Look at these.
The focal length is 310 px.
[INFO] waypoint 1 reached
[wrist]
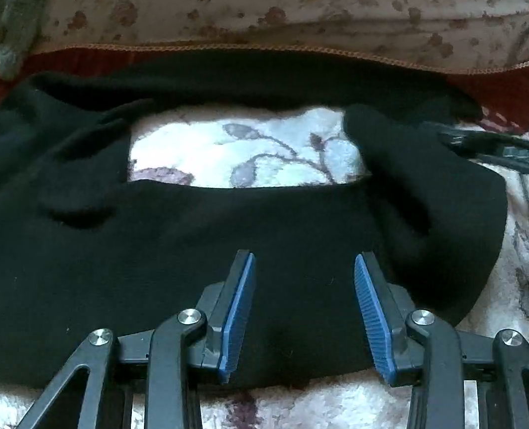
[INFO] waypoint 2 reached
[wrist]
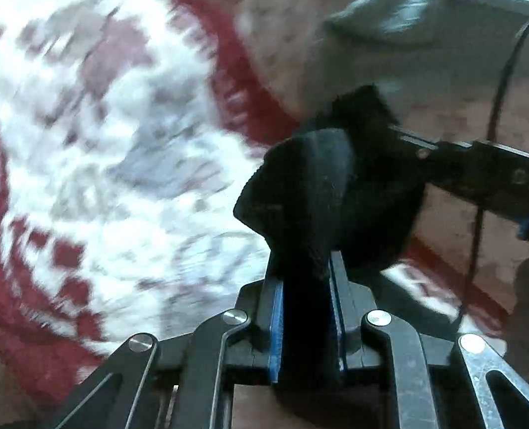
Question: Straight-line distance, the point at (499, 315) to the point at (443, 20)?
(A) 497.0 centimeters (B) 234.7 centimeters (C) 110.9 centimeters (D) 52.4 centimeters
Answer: (D) 52.4 centimeters

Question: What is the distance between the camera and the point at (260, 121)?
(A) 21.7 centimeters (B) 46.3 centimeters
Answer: (B) 46.3 centimeters

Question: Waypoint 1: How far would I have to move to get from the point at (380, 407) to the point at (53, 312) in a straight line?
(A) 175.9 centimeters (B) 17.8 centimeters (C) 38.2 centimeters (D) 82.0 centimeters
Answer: (B) 17.8 centimeters

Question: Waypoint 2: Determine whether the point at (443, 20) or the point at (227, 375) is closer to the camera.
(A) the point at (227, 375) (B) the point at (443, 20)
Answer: (A) the point at (227, 375)

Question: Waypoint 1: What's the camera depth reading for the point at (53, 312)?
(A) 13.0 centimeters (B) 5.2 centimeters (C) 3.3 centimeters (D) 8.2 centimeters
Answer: (A) 13.0 centimeters

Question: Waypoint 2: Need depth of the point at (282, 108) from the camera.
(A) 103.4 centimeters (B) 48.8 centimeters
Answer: (B) 48.8 centimeters

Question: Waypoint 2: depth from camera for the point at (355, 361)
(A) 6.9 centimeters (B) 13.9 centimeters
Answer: (A) 6.9 centimeters

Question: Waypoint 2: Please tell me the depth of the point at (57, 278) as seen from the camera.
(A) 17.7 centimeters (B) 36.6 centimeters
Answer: (A) 17.7 centimeters

